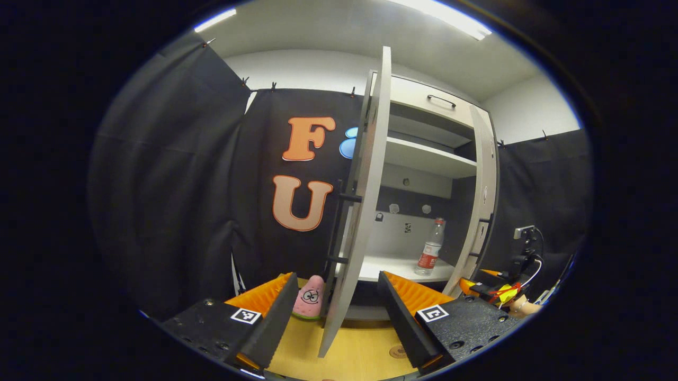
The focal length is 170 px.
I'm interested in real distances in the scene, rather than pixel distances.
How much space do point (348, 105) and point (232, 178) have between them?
817 millimetres

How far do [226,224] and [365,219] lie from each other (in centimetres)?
81.5

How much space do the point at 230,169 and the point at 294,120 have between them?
1.529 ft

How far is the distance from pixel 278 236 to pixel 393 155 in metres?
0.696

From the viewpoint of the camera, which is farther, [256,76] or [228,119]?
[256,76]

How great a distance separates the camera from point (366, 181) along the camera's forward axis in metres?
0.183

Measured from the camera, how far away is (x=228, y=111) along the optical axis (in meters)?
0.678

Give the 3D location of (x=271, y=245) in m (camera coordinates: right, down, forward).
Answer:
(-0.347, 0.308, 0.808)

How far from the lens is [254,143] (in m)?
0.813

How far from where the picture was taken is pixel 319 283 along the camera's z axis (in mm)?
485

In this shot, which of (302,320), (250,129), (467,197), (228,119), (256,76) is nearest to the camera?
(302,320)

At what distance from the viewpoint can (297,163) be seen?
0.831 metres

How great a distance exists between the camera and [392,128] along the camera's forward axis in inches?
26.70

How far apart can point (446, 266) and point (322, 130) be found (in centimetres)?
95.4

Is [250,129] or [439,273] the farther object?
[250,129]

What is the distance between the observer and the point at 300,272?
80.5 cm

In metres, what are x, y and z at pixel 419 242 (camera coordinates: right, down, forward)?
(0.385, 0.261, 0.701)

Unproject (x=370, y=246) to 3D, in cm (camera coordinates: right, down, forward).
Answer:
(14.5, 26.8, 71.0)

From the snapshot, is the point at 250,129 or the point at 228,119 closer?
the point at 228,119

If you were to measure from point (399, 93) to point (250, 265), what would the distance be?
1114 mm

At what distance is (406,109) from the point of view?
471mm

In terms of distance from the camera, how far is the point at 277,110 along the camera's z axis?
2.850 feet

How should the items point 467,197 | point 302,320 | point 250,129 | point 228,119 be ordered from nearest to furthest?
point 302,320 → point 467,197 → point 228,119 → point 250,129
